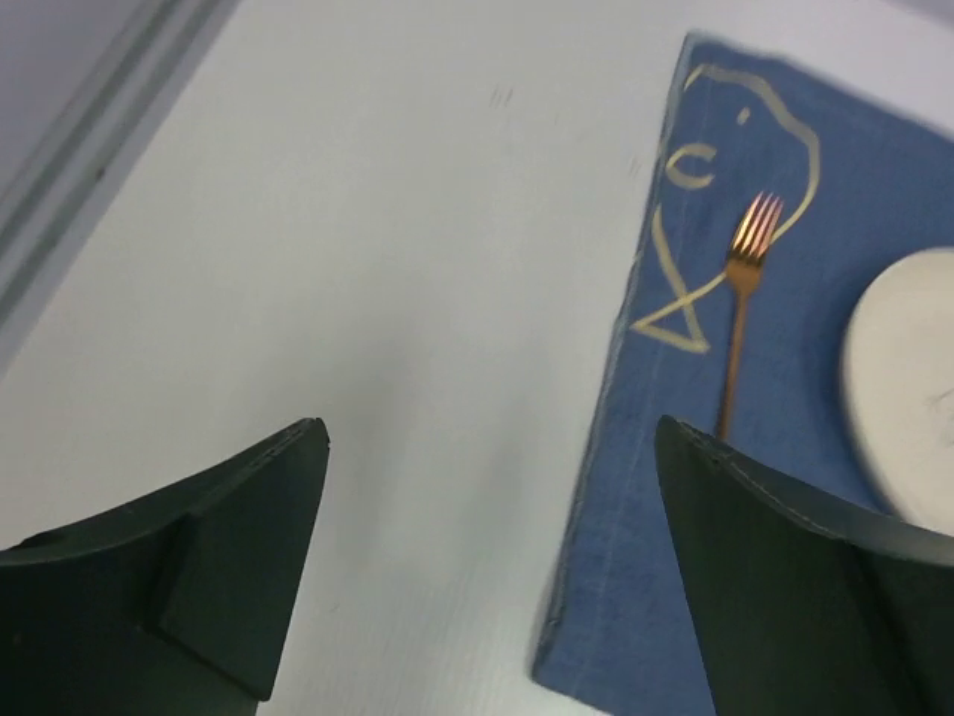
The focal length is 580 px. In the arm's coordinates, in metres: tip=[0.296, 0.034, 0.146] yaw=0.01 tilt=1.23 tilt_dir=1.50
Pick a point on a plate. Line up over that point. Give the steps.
Plate: pixel (899, 339)
Where the gripper would land: (429, 497)
Error right in the picture ≈ 0.278 m
Error up in the picture ≈ 0.096 m
Picture right, in the arm's axes = (cos(yaw), sin(yaw)) = (cos(0.01), sin(0.01)) = (1.000, 0.010)
Picture up, in the arm's axes = (-sin(yaw), cos(yaw)) = (-0.010, 1.000)
Move = error right × picture right + error up × picture up = 0.278 × (1.000, 0.010) + 0.096 × (-0.010, 1.000) = (0.277, 0.099) m
New position = tip + move = (0.296, 0.034) + (0.277, 0.099) = (0.573, 0.133) m
Distance to move = √(0.277² + 0.099²) = 0.294 m
Already lined up (within 0.02 m)? 0.294 ≥ 0.02, so no
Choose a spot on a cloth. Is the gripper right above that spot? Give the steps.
Cloth: pixel (862, 178)
Where the gripper would land: (429, 497)
Error right in the picture ≈ 0.282 m
Error up in the picture ≈ 0.213 m
Picture right, in the arm's axes = (cos(yaw), sin(yaw)) = (cos(0.01), sin(0.01)) = (1.000, 0.010)
Picture up, in the arm's axes = (-sin(yaw), cos(yaw)) = (-0.010, 1.000)
Move = error right × picture right + error up × picture up = 0.282 × (1.000, 0.010) + 0.213 × (-0.010, 1.000) = (0.280, 0.216) m
New position = tip + move = (0.296, 0.034) + (0.280, 0.216) = (0.576, 0.250) m
Distance to move = √(0.280² + 0.216²) = 0.354 m
Lined up (within 0.02 m)? 0.354 ≥ 0.02, so no
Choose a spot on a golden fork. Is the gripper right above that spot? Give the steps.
Golden fork: pixel (753, 234)
Where the gripper would land: (429, 497)
Error right in the picture ≈ 0.192 m
Error up in the picture ≈ 0.159 m
Picture right, in the arm's axes = (cos(yaw), sin(yaw)) = (cos(0.01), sin(0.01)) = (1.000, 0.010)
Picture up, in the arm's axes = (-sin(yaw), cos(yaw)) = (-0.010, 1.000)
Move = error right × picture right + error up × picture up = 0.192 × (1.000, 0.010) + 0.159 × (-0.010, 1.000) = (0.190, 0.161) m
New position = tip + move = (0.296, 0.034) + (0.190, 0.161) = (0.486, 0.195) m
Distance to move = √(0.190² + 0.161²) = 0.249 m
Lined up (within 0.02 m)? 0.249 ≥ 0.02, so no
